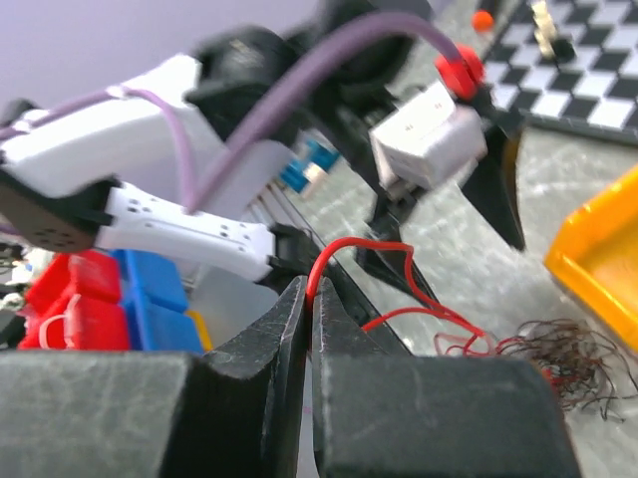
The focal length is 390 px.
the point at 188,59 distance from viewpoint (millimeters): 299
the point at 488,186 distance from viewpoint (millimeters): 305
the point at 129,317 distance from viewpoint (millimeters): 572
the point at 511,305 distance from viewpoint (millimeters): 457
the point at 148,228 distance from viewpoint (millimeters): 424
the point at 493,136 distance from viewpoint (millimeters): 266
